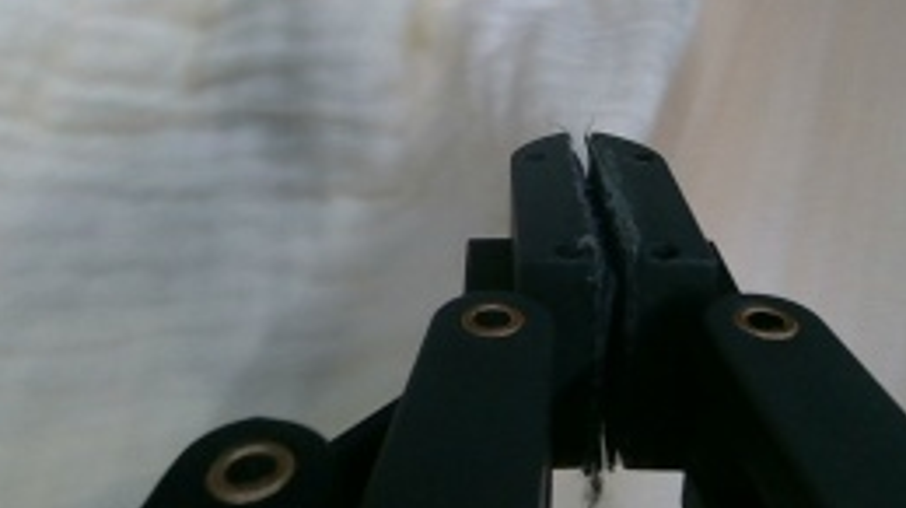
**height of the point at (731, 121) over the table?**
Its height is 0.0 in.

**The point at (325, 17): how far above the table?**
Its height is 0.7 in.

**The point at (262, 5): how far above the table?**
Its height is 0.6 in.

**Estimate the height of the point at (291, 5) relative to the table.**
Its height is 0.7 in.

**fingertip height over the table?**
I'd estimate 2.2 in.

